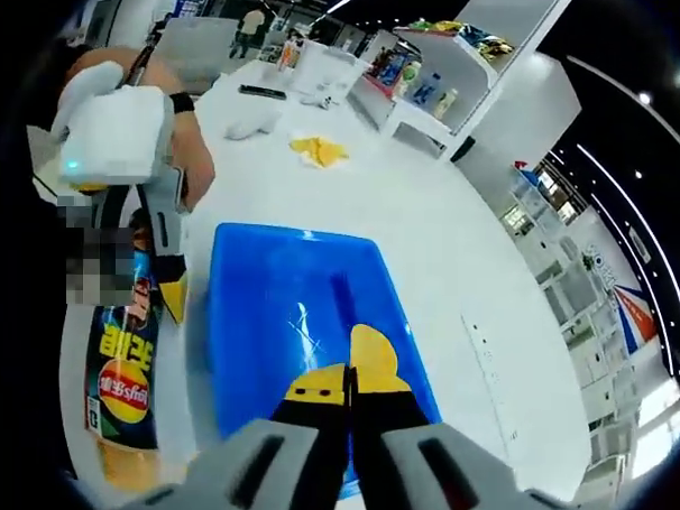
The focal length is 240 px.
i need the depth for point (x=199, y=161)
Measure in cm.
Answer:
16.2 cm.
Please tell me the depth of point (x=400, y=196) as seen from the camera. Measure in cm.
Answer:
53.5 cm.
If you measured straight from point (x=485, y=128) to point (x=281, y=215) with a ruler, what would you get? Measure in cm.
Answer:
260.5 cm.
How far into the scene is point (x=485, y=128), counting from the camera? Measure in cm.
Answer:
191.0 cm.
